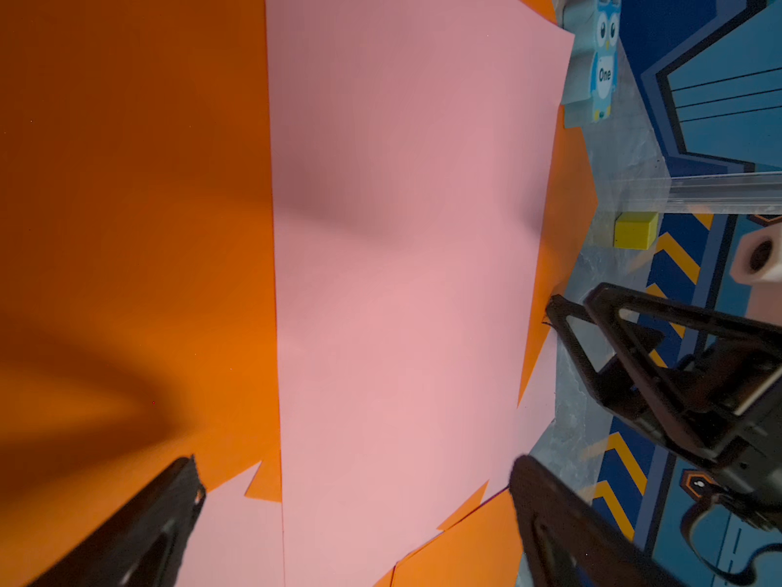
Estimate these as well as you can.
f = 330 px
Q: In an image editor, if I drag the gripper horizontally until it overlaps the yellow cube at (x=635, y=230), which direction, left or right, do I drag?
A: right
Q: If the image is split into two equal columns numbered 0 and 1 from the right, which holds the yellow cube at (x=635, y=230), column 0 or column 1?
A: column 0
